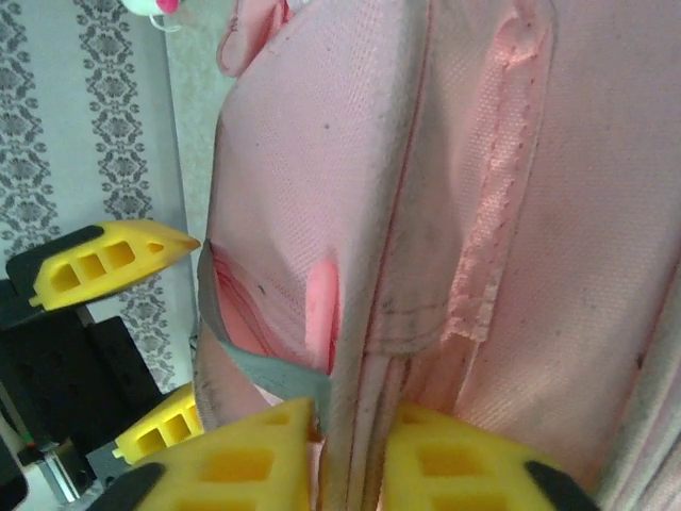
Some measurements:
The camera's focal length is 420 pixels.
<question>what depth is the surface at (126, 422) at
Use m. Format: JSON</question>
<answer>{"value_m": 0.199}</answer>
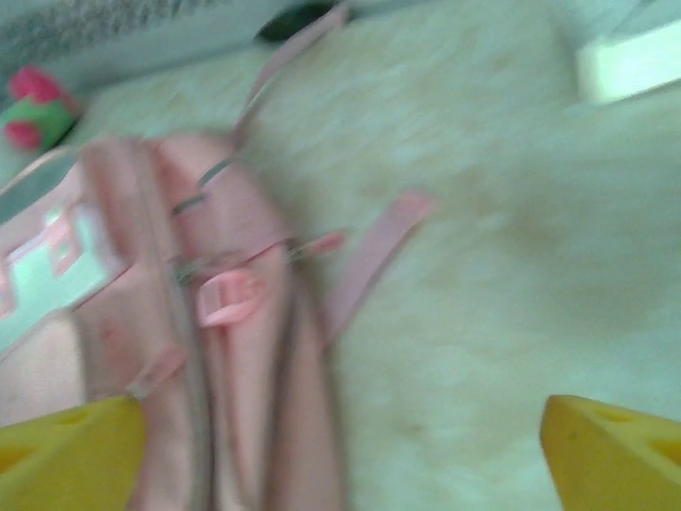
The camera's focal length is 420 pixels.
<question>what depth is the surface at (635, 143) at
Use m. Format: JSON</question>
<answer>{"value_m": 0.238}</answer>
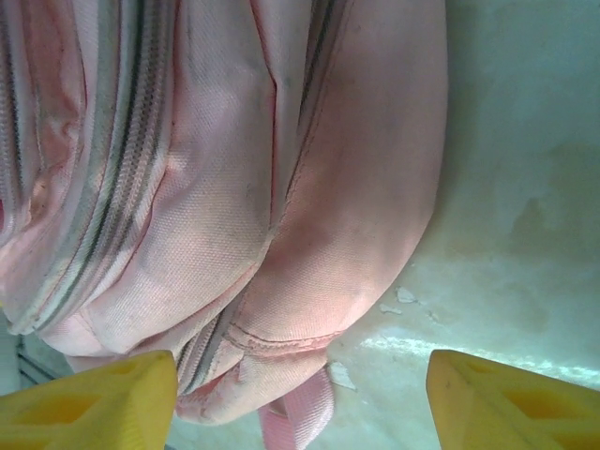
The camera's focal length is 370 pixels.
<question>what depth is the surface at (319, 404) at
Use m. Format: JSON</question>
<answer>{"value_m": 0.184}</answer>
